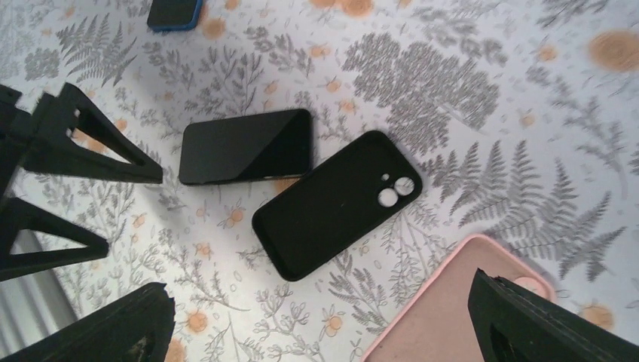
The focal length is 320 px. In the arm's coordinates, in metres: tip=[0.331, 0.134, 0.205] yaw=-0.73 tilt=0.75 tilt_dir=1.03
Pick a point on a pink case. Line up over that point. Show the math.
Pink case: pixel (429, 333)
Going straight down, the gripper lands at: (370, 286)
Error right in the picture ≈ 0.045 m
Error up in the picture ≈ -0.036 m
Picture right, in the arm's axes = (cos(yaw), sin(yaw)) = (cos(-0.73), sin(-0.73)) = (0.745, -0.667)
Picture up, in the arm's axes = (-sin(yaw), cos(yaw)) = (0.667, 0.745)
Move = error right × picture right + error up × picture up = 0.045 × (0.745, -0.667) + (-0.036) × (0.667, 0.745) = (0.010, -0.057) m
Goal = tip + move = (0.331, 0.134) + (0.010, -0.057) = (0.341, 0.077) m
Distance to move = √(0.010² + (-0.057)²) = 0.058 m
Already lined up (within 0.02 m)? 0.058 ≥ 0.02, so no
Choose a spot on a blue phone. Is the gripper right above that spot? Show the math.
Blue phone: pixel (176, 22)
Going straight down, the gripper lands at: (370, 286)
Error right in the picture ≈ -0.224 m
Error up in the picture ≈ 0.310 m
Picture right, in the arm's axes = (cos(yaw), sin(yaw)) = (cos(-0.73), sin(-0.73)) = (0.745, -0.667)
Picture up, in the arm's axes = (-sin(yaw), cos(yaw)) = (0.667, 0.745)
Move = error right × picture right + error up × picture up = -0.224 × (0.745, -0.667) + 0.310 × (0.667, 0.745) = (0.040, 0.380) m
Goal = tip + move = (0.331, 0.134) + (0.040, 0.380) = (0.371, 0.514) m
Distance to move = √(0.040² + 0.380²) = 0.382 m
Lined up (within 0.02 m)? 0.382 ≥ 0.02, so no
